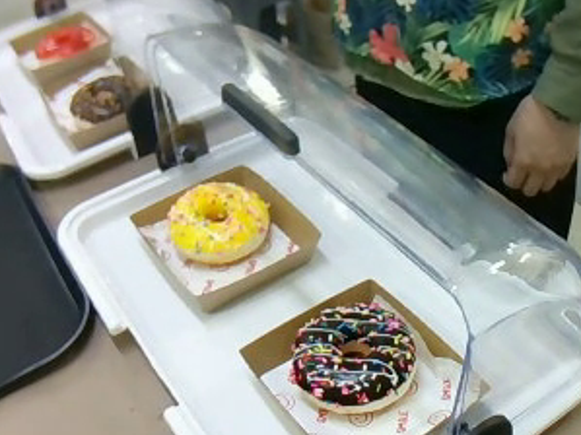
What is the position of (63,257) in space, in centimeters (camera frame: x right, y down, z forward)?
(-22.6, 3.6, 67.3)

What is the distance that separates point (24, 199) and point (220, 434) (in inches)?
15.77

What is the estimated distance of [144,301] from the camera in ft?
2.01

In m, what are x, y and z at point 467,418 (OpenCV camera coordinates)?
(0.109, 0.125, 0.416)

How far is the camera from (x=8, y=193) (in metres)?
0.77

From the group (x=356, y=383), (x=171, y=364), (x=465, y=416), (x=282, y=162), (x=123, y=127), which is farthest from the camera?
(x=123, y=127)

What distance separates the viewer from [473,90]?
0.77 metres

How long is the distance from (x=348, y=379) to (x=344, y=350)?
0.92 inches

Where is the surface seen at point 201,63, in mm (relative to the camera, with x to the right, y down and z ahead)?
(-77, -130, 585)

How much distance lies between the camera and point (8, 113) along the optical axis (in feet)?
2.89

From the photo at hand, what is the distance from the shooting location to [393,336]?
1.668ft

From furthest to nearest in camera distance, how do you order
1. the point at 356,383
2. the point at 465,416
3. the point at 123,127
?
1. the point at 123,127
2. the point at 356,383
3. the point at 465,416

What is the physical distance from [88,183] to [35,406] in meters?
0.29

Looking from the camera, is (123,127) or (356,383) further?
(123,127)

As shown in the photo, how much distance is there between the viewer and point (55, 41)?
3.232 feet

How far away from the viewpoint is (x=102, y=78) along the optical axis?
0.89m

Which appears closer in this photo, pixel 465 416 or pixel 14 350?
pixel 465 416

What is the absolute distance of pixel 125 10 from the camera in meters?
0.75

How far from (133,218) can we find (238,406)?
0.24 metres

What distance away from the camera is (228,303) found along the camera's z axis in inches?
23.61

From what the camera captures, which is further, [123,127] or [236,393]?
[123,127]

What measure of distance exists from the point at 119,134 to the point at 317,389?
45.1cm

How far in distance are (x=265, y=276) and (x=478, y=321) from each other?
278 mm
